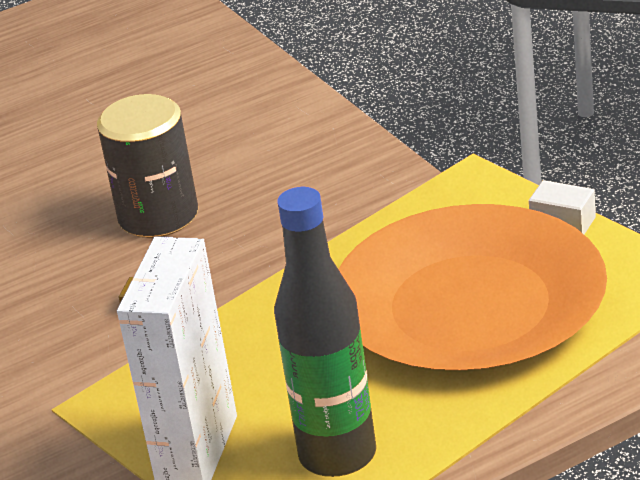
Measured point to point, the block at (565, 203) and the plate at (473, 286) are 0.1 m apart.
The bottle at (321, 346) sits 1.4 m from the camera.
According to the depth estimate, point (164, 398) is 1.4 m from the camera.
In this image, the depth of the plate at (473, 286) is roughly 1.6 m.
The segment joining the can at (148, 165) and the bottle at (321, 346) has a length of 0.4 m.
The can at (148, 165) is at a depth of 1.7 m.
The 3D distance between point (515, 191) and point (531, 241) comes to 0.1 m.
